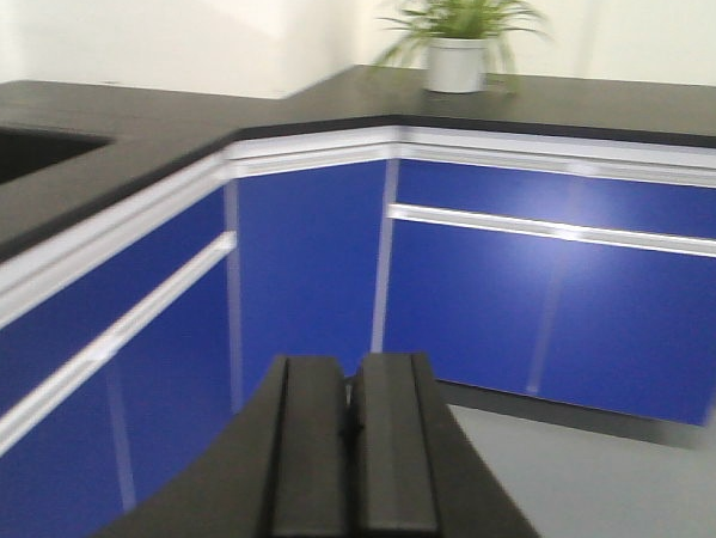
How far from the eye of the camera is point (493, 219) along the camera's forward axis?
134.1 cm

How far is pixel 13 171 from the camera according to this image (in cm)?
94.5

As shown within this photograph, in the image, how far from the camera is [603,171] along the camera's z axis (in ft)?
4.086

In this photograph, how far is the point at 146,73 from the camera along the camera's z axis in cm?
135.1

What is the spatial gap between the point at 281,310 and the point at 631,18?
53.36 inches

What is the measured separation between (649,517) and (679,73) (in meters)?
1.257

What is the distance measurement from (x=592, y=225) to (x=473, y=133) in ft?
1.093

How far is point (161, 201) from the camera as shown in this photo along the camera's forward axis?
78.3 centimetres

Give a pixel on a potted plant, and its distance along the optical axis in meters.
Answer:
[459,38], 1.467 meters

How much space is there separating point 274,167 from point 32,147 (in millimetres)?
395

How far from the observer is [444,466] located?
0.084 meters

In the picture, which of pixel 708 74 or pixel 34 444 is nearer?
pixel 34 444

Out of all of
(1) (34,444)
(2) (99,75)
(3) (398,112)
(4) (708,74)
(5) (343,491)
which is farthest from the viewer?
(4) (708,74)

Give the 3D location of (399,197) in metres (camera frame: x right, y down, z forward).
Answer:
(0.096, -0.165, 1.359)

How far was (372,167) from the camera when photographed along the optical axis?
4.118ft

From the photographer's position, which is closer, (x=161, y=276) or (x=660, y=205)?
(x=161, y=276)

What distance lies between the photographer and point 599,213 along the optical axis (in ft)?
4.223

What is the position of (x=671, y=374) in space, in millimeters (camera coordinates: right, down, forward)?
(738, 249, 1427)
